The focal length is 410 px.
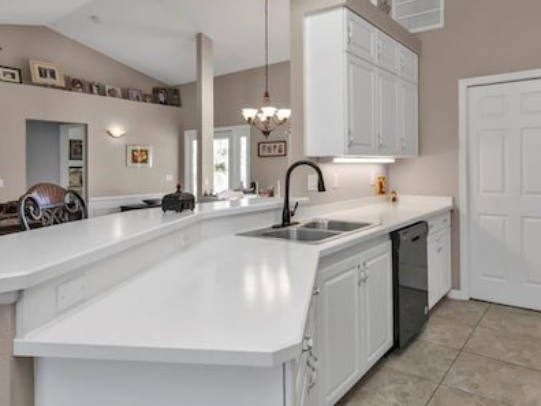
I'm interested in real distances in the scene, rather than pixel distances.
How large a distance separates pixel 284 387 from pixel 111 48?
7955 mm

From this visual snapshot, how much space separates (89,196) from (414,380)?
6851 mm

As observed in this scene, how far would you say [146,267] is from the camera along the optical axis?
1597 millimetres

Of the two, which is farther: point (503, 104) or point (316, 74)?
point (503, 104)

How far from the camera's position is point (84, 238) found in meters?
1.39

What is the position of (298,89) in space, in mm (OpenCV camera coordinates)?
(210, -854, 3054)

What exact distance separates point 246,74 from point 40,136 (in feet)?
14.5

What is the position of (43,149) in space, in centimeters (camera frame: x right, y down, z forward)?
(-467, -110, 836)

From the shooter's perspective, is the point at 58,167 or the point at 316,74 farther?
the point at 58,167

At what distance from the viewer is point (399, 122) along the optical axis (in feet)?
12.1

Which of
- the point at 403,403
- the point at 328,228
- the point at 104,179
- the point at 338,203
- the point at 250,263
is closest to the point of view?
the point at 250,263

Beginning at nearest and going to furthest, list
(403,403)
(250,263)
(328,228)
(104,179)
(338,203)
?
(250,263), (403,403), (328,228), (338,203), (104,179)

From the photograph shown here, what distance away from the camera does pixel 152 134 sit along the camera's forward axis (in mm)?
8605

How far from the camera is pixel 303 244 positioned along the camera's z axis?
2.04m

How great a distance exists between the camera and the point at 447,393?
7.64 feet

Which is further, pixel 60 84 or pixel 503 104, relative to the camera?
pixel 60 84

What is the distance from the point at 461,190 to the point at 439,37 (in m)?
1.51

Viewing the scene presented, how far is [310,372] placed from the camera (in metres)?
1.39

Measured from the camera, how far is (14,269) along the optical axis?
3.15 ft

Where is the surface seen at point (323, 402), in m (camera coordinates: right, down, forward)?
(0.24, 0.92, 1.91)

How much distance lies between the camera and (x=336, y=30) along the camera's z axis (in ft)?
9.41

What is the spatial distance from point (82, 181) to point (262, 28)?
445cm

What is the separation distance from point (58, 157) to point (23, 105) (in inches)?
73.8
